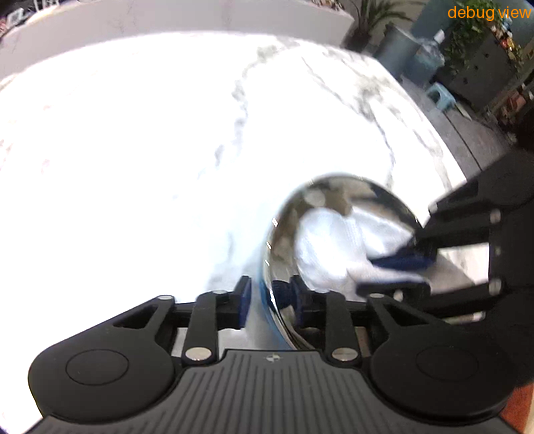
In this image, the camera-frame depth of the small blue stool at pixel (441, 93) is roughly 157.1 cm.
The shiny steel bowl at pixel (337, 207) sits 18.2 cm from the camera.
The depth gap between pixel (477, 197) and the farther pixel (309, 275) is 5.6 cm.
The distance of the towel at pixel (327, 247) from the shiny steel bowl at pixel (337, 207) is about 3.2 cm.
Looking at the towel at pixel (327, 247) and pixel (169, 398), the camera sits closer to pixel (169, 398).
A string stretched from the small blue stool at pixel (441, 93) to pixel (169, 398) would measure 242.5 cm.
